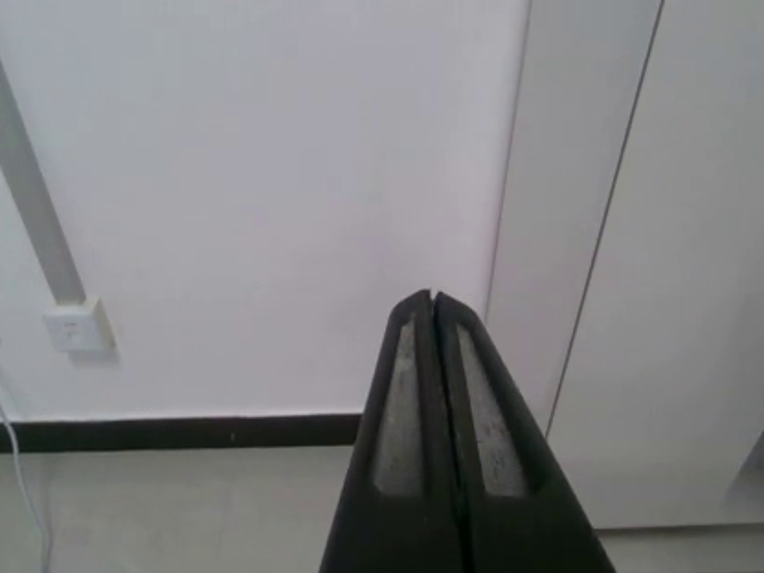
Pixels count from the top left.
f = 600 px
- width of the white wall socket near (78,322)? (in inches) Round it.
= 3
